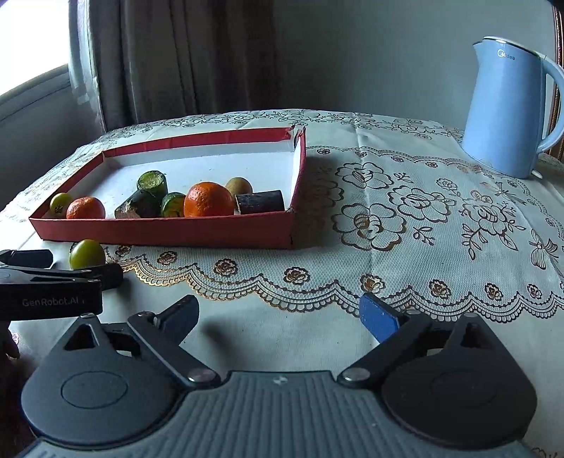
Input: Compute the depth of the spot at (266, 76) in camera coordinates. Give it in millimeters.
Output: 1127 millimeters
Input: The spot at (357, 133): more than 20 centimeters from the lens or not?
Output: yes
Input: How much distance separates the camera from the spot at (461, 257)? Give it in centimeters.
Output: 18.0 centimeters
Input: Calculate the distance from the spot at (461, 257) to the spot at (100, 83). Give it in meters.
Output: 0.918 meters
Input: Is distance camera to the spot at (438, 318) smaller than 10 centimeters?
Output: no
